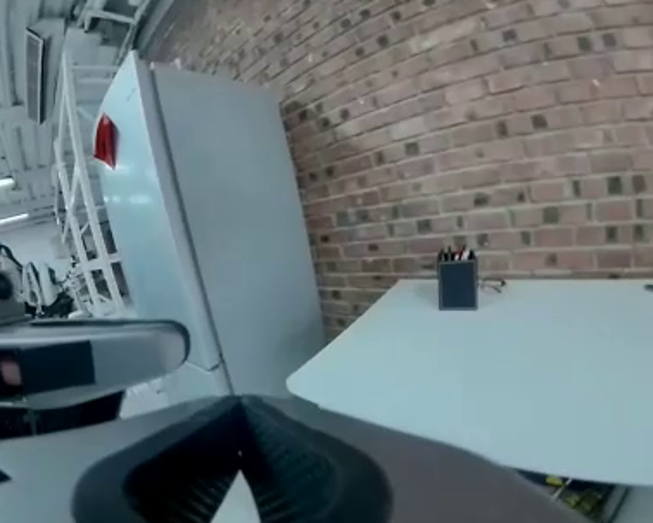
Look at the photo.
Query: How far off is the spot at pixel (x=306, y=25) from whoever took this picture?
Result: The camera sees the spot at pixel (x=306, y=25) at a depth of 79.5 centimeters.
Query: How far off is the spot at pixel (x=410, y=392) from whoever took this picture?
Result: The camera sees the spot at pixel (x=410, y=392) at a depth of 39.1 centimeters.
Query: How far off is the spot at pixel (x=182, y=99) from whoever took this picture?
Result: The camera sees the spot at pixel (x=182, y=99) at a depth of 54.2 centimeters.
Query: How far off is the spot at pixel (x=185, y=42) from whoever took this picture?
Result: The camera sees the spot at pixel (x=185, y=42) at a depth of 108.3 centimeters.
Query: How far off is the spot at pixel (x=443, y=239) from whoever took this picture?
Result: The camera sees the spot at pixel (x=443, y=239) at a depth of 82.3 centimeters.
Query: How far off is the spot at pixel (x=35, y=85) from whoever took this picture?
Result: The camera sees the spot at pixel (x=35, y=85) at a depth of 97.2 centimeters.
